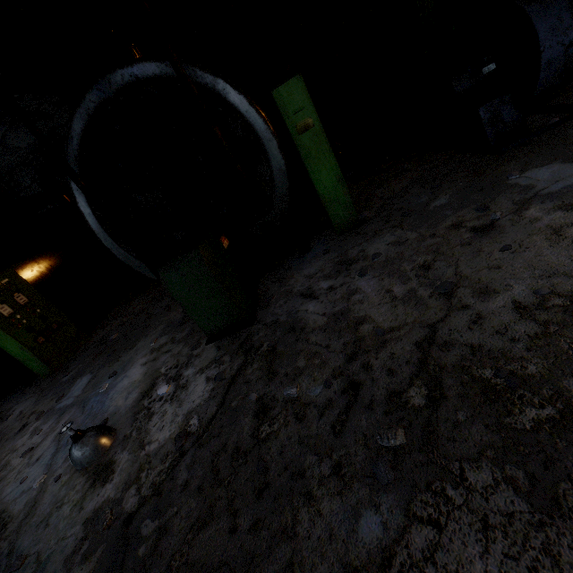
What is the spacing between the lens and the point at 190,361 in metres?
4.22

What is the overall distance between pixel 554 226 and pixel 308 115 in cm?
331

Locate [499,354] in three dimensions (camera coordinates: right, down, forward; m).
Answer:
(1.56, 0.50, 2.10)

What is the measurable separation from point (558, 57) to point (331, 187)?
3.37 m

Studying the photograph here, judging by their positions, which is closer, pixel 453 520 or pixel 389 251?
pixel 453 520

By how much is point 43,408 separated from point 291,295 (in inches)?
213

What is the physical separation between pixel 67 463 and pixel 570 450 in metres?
5.04

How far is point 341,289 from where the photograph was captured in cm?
377

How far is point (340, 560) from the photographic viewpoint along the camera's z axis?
1.62 meters

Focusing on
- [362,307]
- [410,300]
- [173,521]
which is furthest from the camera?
[362,307]

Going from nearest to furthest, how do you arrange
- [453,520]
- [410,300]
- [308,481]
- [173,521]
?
[453,520]
[308,481]
[173,521]
[410,300]

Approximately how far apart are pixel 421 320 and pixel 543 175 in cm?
275

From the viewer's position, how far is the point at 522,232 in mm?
2977

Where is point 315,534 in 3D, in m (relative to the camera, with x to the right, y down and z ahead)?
(0.18, 1.54, 1.77)

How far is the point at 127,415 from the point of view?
3881 millimetres

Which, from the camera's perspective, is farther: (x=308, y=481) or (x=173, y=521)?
(x=173, y=521)

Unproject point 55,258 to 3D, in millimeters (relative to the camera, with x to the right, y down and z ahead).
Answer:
(-7062, -861, 8742)

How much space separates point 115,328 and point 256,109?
6.35m

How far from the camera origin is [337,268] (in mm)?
4266

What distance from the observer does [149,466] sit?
9.62 feet

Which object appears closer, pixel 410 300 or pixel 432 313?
pixel 432 313

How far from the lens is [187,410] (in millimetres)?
3346

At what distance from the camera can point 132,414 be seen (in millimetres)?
3834
